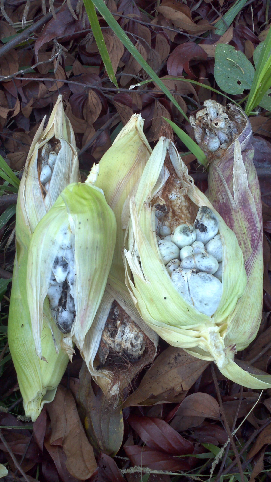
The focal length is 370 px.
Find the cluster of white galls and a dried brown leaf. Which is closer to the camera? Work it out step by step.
Cluster of white galls: pixel (194, 259), depth ~ 26.4 cm
Dried brown leaf: pixel (100, 417), depth ~ 32.2 cm
Comparison: 26.4 < 32.2
Closer: cluster of white galls
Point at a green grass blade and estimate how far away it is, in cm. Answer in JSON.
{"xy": [191, 82], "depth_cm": 33.7}
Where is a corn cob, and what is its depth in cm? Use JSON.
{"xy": [27, 221], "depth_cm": 30.6}
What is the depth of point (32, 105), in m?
0.39
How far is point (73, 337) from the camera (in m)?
0.28
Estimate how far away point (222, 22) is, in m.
0.39
